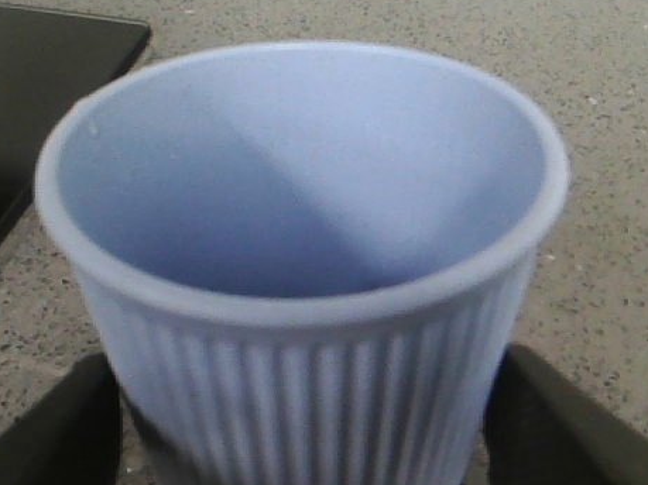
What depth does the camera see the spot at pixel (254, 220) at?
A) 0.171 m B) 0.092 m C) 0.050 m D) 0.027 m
A) 0.171 m

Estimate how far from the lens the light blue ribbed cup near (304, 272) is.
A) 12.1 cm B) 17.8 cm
B) 17.8 cm

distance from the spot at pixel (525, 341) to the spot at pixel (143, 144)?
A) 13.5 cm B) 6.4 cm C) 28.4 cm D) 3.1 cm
A) 13.5 cm

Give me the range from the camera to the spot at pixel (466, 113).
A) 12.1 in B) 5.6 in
B) 5.6 in

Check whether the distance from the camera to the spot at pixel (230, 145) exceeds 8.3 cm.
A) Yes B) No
A) Yes

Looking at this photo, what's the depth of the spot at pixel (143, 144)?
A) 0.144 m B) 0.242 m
A) 0.144 m

